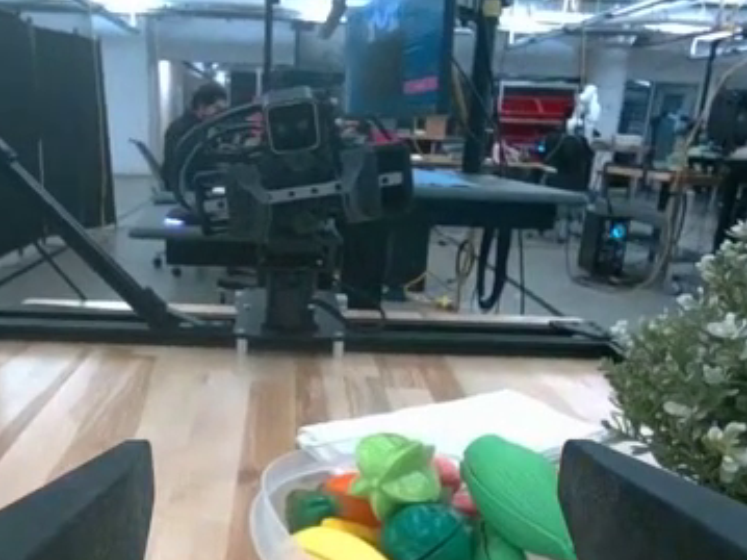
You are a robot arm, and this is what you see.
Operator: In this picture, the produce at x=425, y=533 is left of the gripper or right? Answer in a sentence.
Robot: In the photo, the produce at x=425, y=533 is found to the right of the gripper.
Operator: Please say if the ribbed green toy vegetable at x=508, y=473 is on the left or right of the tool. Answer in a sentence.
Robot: Relative to my fingers, the ribbed green toy vegetable at x=508, y=473 is on my right.
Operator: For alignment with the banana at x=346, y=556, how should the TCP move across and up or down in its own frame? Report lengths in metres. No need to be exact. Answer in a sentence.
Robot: The gripper should go 0.02 metres to the right and 0.16 metres down.
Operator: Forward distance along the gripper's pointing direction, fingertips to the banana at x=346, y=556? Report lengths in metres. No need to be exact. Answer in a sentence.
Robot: The approach depth from the fingertips to the banana at x=346, y=556 is about 0.19 metres.
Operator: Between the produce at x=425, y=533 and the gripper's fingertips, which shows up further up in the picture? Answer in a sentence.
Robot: In the picture, the gripper's fingertips appear further up.
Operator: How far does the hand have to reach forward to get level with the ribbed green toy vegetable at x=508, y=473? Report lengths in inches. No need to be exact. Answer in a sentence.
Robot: Depth-wise, along the approach, the ribbed green toy vegetable at x=508, y=473 lies in front of the fingers by 9 inches.
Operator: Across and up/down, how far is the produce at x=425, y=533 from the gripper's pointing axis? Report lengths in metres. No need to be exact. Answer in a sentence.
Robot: It's 0.06 metres to the right and 0.15 metres down in the gripper's frame.
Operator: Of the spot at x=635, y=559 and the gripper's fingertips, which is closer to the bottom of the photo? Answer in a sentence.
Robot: The spot at x=635, y=559 is closer to the bottom edge than the gripper's fingertips.
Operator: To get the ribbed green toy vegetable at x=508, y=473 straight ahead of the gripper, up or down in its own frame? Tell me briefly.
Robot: Move the gripper down.
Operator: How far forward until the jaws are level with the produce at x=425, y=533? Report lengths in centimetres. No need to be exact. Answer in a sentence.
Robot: To be level with the produce at x=425, y=533, the gripper must still advance 19 centimetres.
